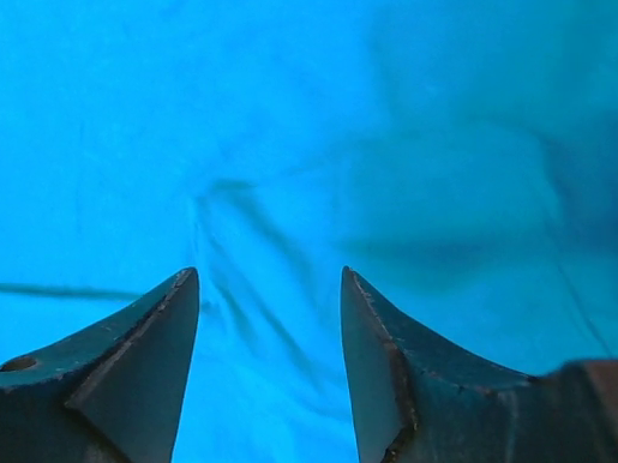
Tell me whether the blue cloth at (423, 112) sits left of the fingers. No
depth from camera for the blue cloth
(Unit: mm) A rough figure will do. 209 mm
